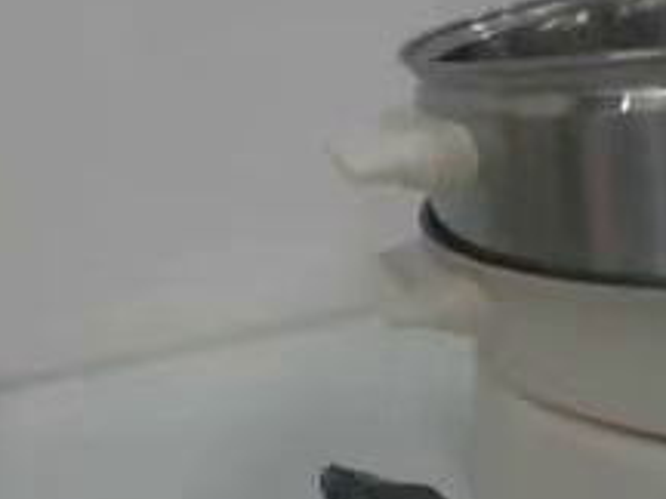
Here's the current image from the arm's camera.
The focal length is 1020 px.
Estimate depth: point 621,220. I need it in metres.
Roughly 0.353 m.
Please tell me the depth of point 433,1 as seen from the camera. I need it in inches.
Point 433,1 sits about 28.9 in away.
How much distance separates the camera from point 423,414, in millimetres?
About 621 mm.
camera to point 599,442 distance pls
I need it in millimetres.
Estimated at 394 mm.
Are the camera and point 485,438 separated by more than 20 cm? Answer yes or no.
Yes.
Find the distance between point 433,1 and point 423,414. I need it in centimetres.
My estimate is 29.0 cm.
